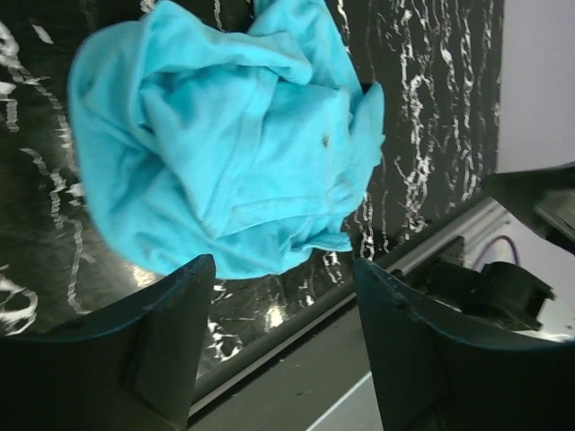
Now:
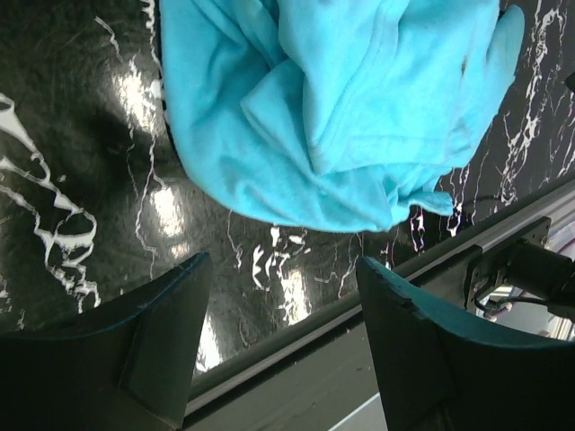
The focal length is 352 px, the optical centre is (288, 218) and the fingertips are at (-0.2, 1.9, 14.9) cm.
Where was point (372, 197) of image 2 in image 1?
[263, 250]
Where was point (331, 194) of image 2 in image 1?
[228, 251]
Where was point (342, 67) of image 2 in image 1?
[214, 162]
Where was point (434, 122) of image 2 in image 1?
[310, 184]
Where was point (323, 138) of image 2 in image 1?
[208, 214]
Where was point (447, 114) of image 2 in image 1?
[320, 176]
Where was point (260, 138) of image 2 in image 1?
[164, 217]
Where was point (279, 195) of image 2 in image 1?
[189, 256]
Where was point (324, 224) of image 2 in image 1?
[231, 274]
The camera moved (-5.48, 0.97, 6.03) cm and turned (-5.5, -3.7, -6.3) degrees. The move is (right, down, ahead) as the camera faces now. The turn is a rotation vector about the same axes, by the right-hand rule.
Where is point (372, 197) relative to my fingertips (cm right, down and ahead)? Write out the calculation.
In image 1: (263, 250)
Lens distortion: small
Corrected for the turn = (263, 250) rotated by (5.5, 3.7, 6.3) degrees = (284, 214)
Shift in x = 284 - 372 = -88 px
Pixels from centre = 284 - 288 = -4 px
Depth = (focal length × move right - pixels from centre × move ahead) / shift = (352 × (-5.48) - (-4) × 6.03) / (-88) = (-1928.96 - (-24.12)) / (-88) = -1904.84 / (-88) = 21.6 cm
Right of the camera = (x - centre x) × depth / focal length = (372 - 288) × 21.6 / 352 = 5.2 cm
Down from the camera = (y - centre y) × depth / focal length = (197 - 218) × 21.6 / 352 = -1.3 cm
From the fingertips = (right, down, depth) - fingertips = (5.2, -1.3, 21.6) - (-0.2, 1.9, 14.9) = (5.4, -3.2, 6.7) cm
Between the fingers? no
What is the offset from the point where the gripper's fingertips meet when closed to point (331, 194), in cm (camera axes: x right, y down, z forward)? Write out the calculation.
In image 1: (228, 251)
Lens distortion: small
Corrected for the turn = (228, 251) rotated by (5.5, 3.7, 6.3) degrees = (250, 212)
Shift in x = 250 - 331 = -81 px
Pixels from centre = 250 - 288 = -38 px
Depth = (focal length × move right - pixels from centre × move ahead) / shift = (352 × (-5.48) - (-38) × 6.03) / (-81) = (-1928.96 - (-229.14)) / (-81) = -1699.82 / (-81) = 21.0 cm
Right of the camera = (x - centre x) × depth / focal length = (331 - 288) × 21.0 / 352 = 2.6 cm
Down from the camera = (y - centre y) × depth / focal length = (194 - 218) × 21.0 / 352 = -1.4 cm
From the fingertips = (right, down, depth) - fingertips = (2.6, -1.4, 21.0) - (-0.2, 1.9, 14.9) = (2.8, -3.3, 6.1) cm
Between the fingers? no
